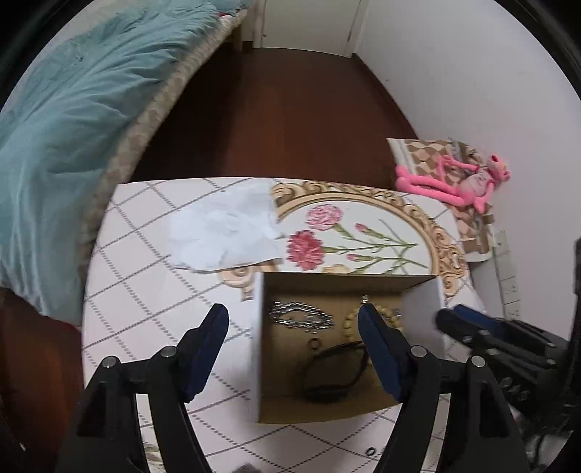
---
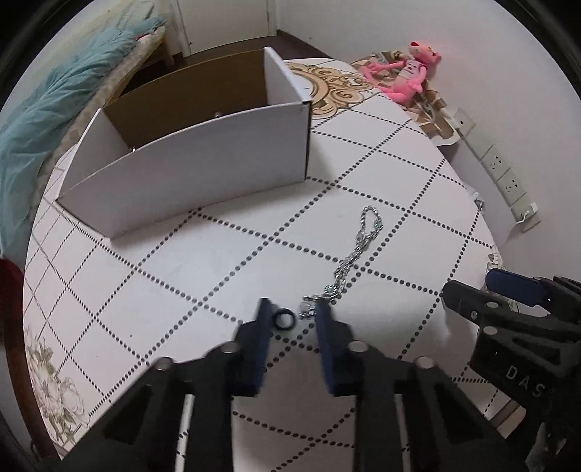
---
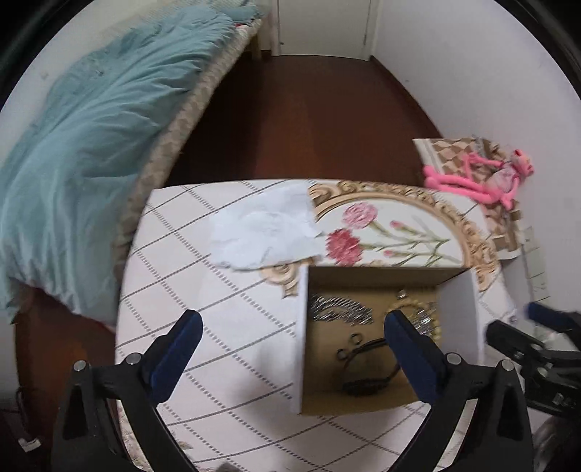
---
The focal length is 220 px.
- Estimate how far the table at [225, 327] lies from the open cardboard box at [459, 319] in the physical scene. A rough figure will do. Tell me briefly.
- approx 25cm
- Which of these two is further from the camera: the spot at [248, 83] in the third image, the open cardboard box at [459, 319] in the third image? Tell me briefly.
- My answer is the spot at [248, 83] in the third image.
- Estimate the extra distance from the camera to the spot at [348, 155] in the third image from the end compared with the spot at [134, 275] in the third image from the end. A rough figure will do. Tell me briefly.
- It's 74cm farther away.
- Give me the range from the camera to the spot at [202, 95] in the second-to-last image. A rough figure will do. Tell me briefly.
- The depth is 17cm.
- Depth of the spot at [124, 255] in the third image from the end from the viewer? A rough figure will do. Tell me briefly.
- 22cm or so.
